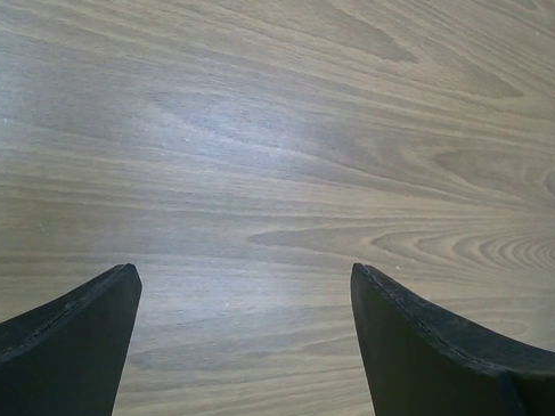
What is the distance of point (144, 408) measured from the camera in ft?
0.767

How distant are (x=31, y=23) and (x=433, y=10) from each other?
258 millimetres

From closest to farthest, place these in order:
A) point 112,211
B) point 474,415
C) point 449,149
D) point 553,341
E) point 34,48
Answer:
point 474,415, point 34,48, point 112,211, point 449,149, point 553,341

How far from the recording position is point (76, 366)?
0.322ft

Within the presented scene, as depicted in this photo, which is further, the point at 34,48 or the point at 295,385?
the point at 295,385

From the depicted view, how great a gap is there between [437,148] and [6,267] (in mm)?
289

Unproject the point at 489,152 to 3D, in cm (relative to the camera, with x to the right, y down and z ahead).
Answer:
(17.4, -4.6, 37.2)

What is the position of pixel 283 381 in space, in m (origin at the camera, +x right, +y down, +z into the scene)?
(0.004, 0.112, 0.283)

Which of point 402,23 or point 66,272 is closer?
point 66,272

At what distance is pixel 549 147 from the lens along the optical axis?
0.422 metres

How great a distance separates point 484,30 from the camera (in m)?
0.352

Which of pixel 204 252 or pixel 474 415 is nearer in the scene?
pixel 474 415

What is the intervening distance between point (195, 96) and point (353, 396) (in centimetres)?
23.4

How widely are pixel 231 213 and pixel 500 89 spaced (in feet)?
0.852

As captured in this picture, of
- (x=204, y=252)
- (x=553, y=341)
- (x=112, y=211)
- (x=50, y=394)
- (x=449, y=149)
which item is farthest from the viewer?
(x=553, y=341)

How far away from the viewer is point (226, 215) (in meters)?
0.249

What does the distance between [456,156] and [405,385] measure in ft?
0.944

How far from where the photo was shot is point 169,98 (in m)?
0.225

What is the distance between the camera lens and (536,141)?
0.408 meters

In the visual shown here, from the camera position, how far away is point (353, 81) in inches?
11.32

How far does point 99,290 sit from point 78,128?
4.51 inches

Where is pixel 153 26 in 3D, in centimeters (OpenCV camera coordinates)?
(-6.0, -8.8, 21.7)

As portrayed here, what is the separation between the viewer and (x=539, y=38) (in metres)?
0.393
